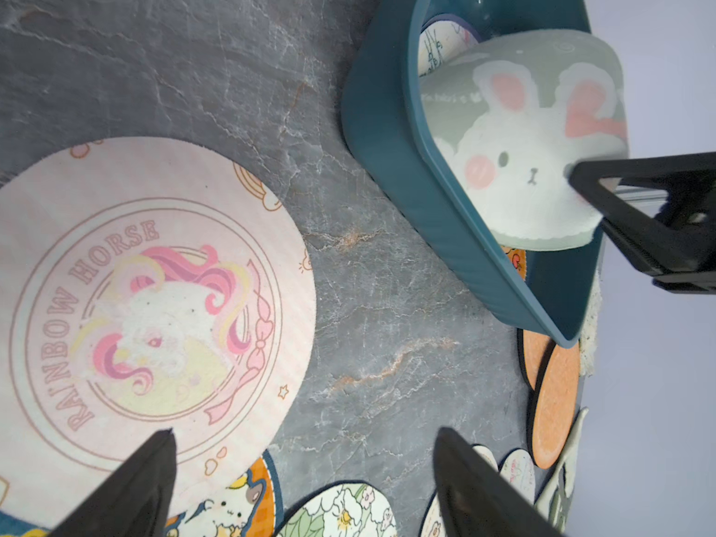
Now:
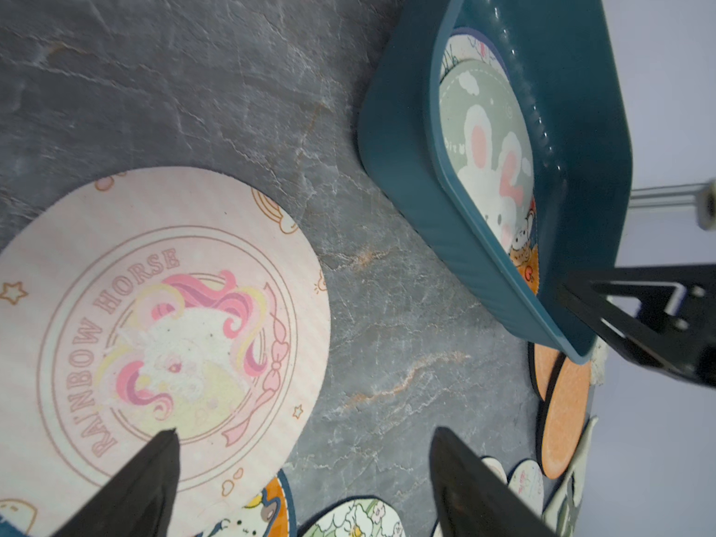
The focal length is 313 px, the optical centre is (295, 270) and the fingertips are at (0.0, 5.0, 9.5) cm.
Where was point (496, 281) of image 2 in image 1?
[485, 265]
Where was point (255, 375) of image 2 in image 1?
[239, 353]
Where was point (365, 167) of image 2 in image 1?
[349, 147]
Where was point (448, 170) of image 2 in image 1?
[434, 152]
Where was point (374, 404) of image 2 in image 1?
[362, 387]
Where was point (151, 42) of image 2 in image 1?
[129, 10]
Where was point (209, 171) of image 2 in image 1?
[189, 144]
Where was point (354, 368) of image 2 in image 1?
[341, 350]
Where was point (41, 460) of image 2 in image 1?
[13, 432]
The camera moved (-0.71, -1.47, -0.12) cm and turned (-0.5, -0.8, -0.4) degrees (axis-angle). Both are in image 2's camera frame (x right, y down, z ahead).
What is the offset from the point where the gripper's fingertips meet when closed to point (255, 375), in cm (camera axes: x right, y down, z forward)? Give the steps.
Same point in image 1: (239, 353)
Lens distortion: small
Corrected for the turn = (239, 353) rotated by (0.5, 0.8, 0.4) degrees = (243, 350)
Parallax in y = 350 - 375 = -25 px
Pixels from centre = 350 - 270 = 80 px
Depth = (focal length * move down - pixels from centre * move ahead) / parallax = (313 * (-1.47) - 80 * (-0.12)) / (-25) = (-460.11 - (-9.6)) / (-25) = -450.51 / (-25) = 18.0 cm
Right of the camera ~ -2.3 cm
Down from the camera ~ 5.7 cm
From the fingertips = (right, down, depth) - fingertips = (-2.3, 5.7, 18.0) - (0.0, 5.0, 9.5) = (-2.3, 0.7, 8.5) cm
Between the fingers? no
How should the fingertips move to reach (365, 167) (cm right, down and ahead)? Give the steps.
Same point in image 1: (349, 147)
Lens distortion: small
Corrected for the turn = (349, 147) rotated by (0.5, 0.8, 0.4) degrees = (355, 144)
Parallax in y = 144 - 167 = -23 px
Pixels from centre = 144 - 270 = -126 px
Depth = (focal length * move down - pixels from centre * move ahead) / parallax = (313 * (-1.47) - (-126) * (-0.12)) / (-23) = (-460.11 - 15.12) / (-23) = -475.23 / (-23) = 20.7 cm
Right of the camera ~ 4.6 cm
Down from the camera ~ -6.4 cm
From the fingertips = (right, down, depth) - fingertips = (4.6, -6.4, 20.7) - (0.0, 5.0, 9.5) = (4.6, -11.4, 11.2) cm
Between the fingers? no
